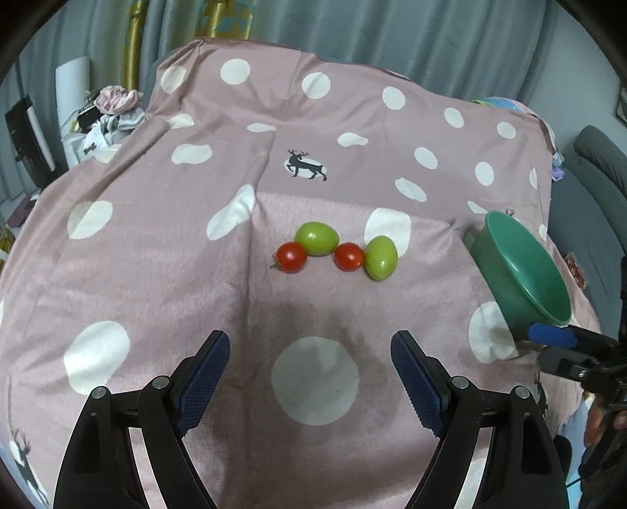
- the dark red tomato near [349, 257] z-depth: 23.1cm
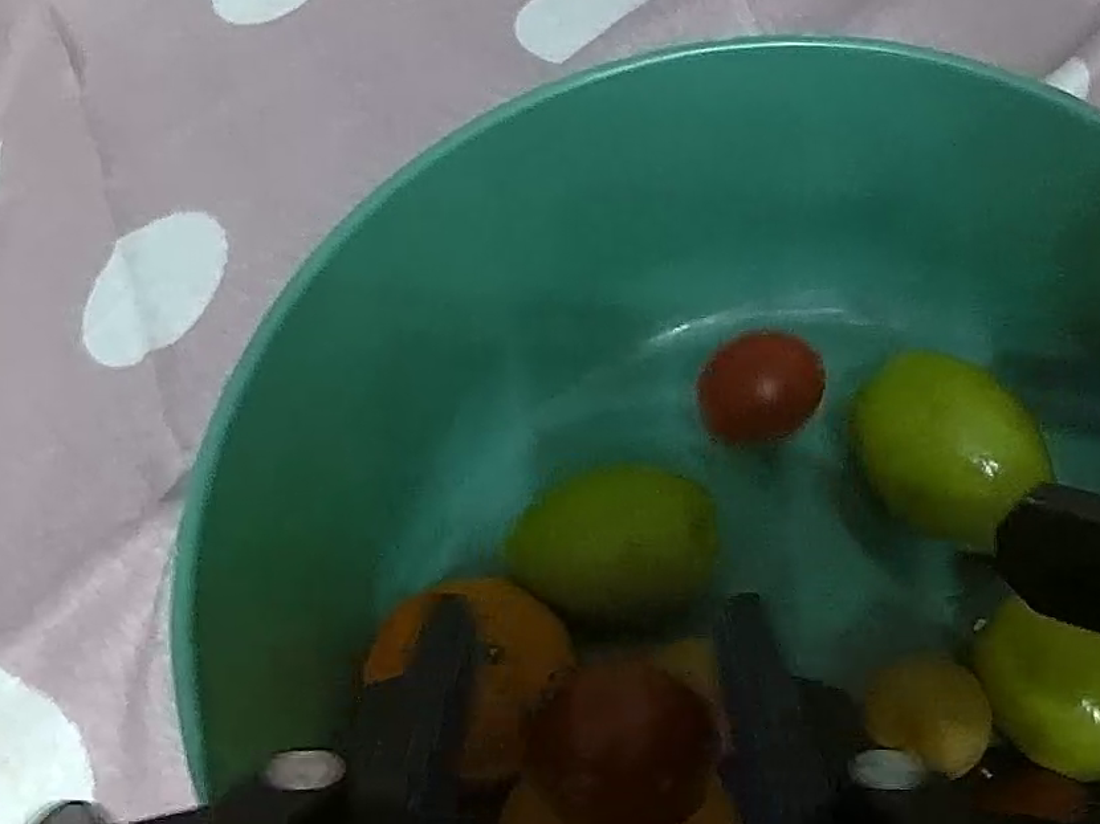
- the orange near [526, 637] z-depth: 14.9cm
